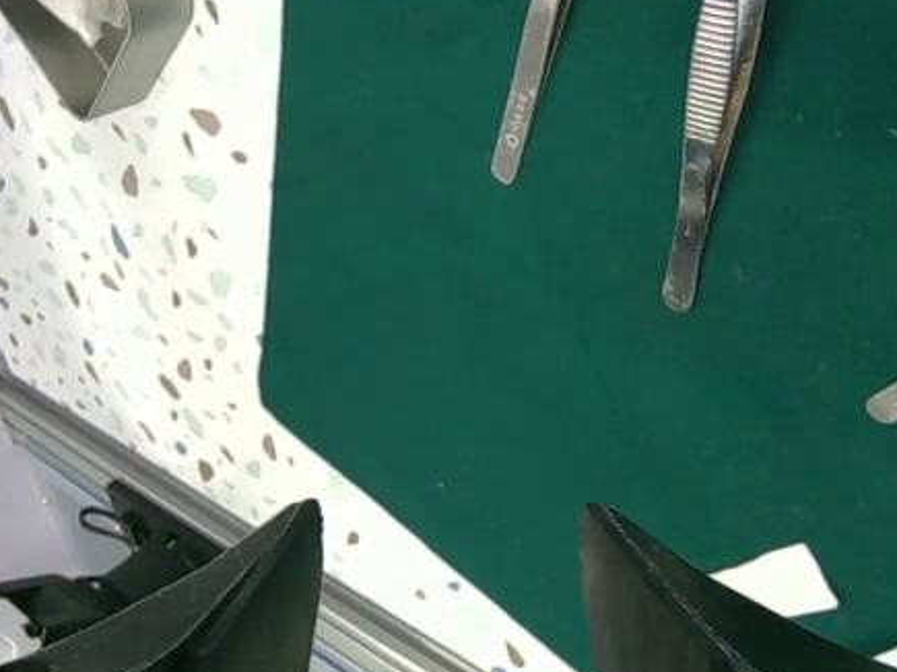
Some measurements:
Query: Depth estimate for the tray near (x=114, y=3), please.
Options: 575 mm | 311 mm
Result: 311 mm
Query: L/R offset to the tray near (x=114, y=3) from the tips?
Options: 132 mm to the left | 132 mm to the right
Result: 132 mm to the left
